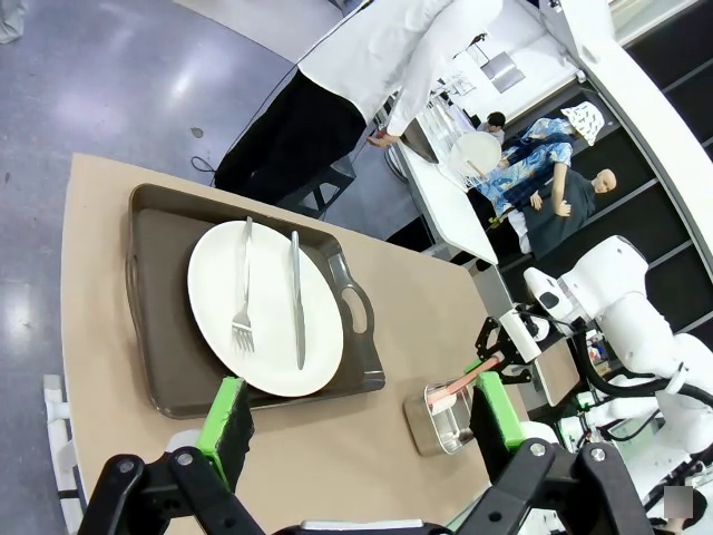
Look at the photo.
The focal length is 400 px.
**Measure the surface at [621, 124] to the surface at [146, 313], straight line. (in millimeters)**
4931 millimeters

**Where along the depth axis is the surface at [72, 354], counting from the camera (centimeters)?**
31.5 centimeters

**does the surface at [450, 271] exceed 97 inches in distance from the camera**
no

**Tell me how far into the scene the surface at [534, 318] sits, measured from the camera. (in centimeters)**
53.9 centimeters

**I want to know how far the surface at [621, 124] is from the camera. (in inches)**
144.9 inches

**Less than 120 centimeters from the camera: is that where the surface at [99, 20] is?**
no

